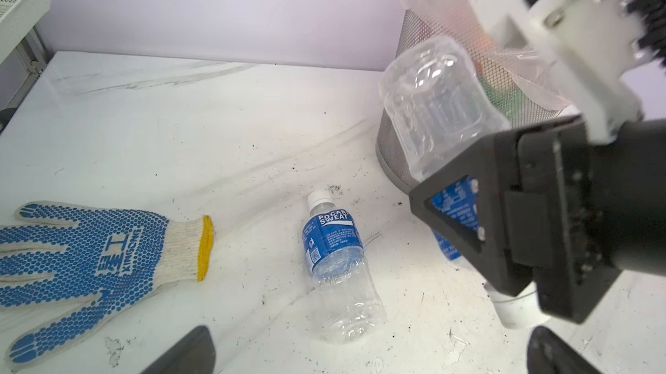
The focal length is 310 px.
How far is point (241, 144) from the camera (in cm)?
47.1
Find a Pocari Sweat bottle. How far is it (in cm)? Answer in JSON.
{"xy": [352, 309], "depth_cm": 34.8}
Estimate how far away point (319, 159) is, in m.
0.486
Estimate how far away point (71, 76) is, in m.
0.482
